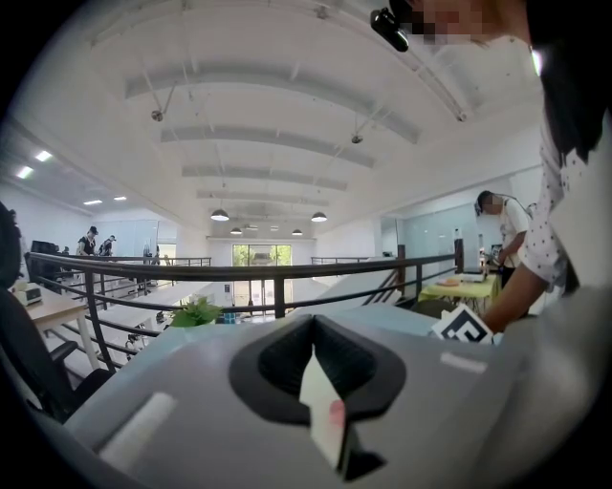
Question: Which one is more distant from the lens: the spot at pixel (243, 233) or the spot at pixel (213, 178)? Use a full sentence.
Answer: Comparing the spot at pixel (213, 178) and the spot at pixel (243, 233), the more distant object is the spot at pixel (243, 233).

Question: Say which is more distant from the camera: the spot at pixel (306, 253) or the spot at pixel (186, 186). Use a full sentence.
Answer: Of the two, the spot at pixel (306, 253) and the spot at pixel (186, 186), the farther is the spot at pixel (306, 253).

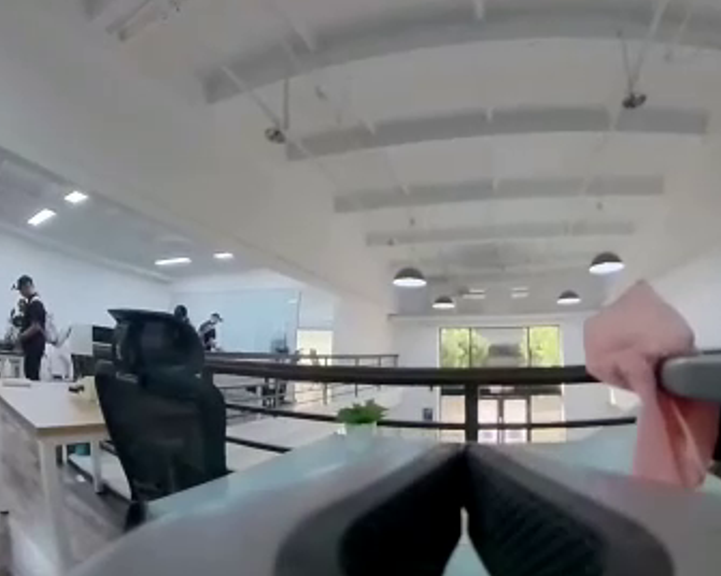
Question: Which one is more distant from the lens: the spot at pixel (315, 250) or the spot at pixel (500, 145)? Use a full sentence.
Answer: Comparing the spot at pixel (500, 145) and the spot at pixel (315, 250), the more distant object is the spot at pixel (315, 250).

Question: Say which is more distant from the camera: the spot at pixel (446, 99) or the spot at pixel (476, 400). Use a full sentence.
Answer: Of the two, the spot at pixel (446, 99) and the spot at pixel (476, 400), the farther is the spot at pixel (446, 99).

